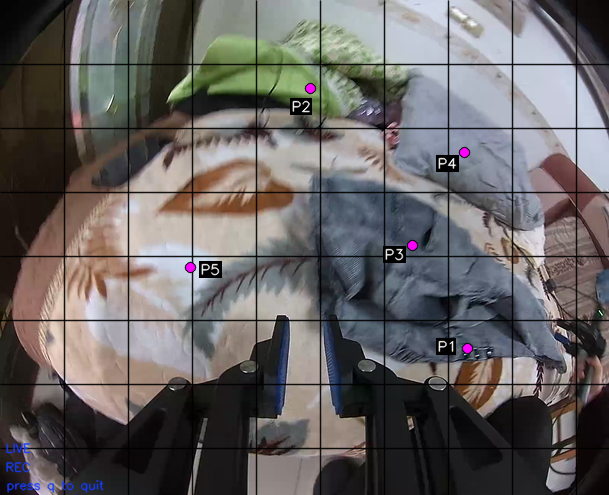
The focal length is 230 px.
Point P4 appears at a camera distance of 0.488 m.
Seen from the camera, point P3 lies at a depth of 0.220 m.
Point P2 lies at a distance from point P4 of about 0.452 m.
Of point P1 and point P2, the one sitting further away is point P2.
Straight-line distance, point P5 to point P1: 0.297 m.
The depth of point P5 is 0.188 m.
